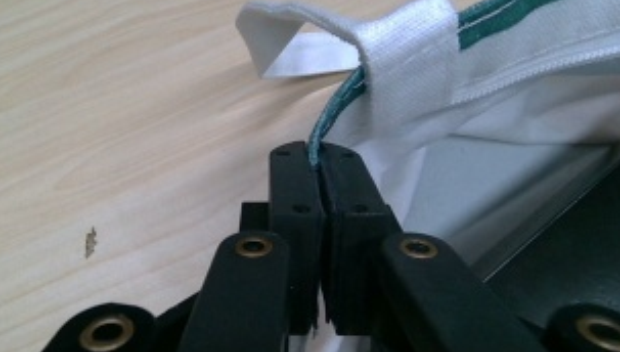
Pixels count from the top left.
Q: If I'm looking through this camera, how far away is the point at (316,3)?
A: 297 mm
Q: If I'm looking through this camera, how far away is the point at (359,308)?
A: 87 mm
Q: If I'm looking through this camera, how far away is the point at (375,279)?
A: 83 mm
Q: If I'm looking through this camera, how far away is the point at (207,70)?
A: 270 mm
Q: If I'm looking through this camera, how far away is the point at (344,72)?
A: 275 mm
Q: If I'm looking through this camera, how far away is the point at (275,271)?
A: 70 mm
